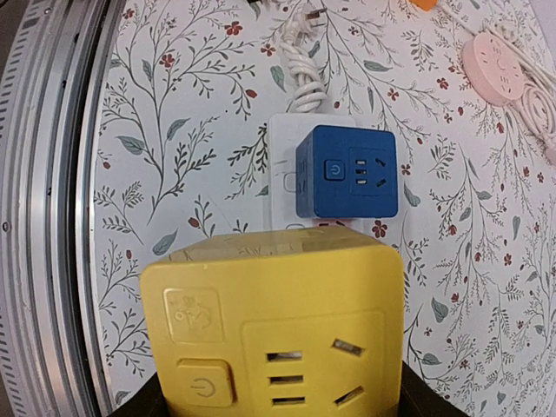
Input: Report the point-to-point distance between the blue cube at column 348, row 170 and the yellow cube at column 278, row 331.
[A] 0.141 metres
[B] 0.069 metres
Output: A
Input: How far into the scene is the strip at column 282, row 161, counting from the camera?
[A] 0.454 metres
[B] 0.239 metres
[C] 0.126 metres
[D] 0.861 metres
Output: B
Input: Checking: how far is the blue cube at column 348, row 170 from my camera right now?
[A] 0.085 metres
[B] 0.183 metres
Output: B
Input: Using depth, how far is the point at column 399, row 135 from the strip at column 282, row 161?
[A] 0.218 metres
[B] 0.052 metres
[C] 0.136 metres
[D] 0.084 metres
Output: C
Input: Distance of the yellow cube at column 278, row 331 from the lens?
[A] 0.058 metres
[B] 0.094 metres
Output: A
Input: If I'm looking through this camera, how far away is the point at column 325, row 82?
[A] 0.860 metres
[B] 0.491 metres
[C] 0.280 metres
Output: C
